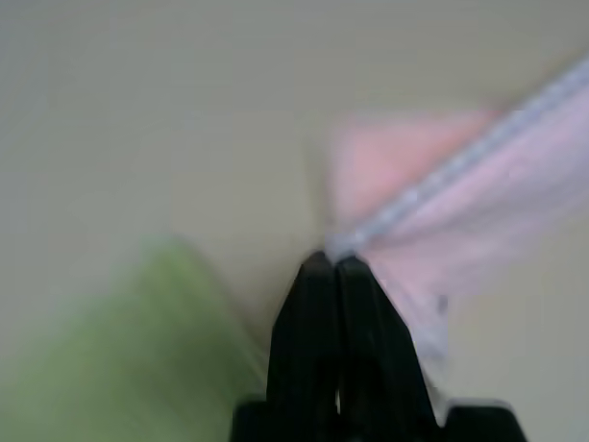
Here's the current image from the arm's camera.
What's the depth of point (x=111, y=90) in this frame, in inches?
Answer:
The depth of point (x=111, y=90) is 12.5in.
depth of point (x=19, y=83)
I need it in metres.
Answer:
The distance from the camera to point (x=19, y=83) is 0.323m.
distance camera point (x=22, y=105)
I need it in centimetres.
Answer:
Point (x=22, y=105) has a depth from the camera of 31.1cm.
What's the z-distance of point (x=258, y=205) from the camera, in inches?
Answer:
In camera coordinates, point (x=258, y=205) has a depth of 10.2in.
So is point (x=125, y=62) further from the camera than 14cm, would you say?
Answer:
yes
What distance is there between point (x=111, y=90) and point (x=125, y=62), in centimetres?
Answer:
Point (x=111, y=90) and point (x=125, y=62) are 3.5cm apart.
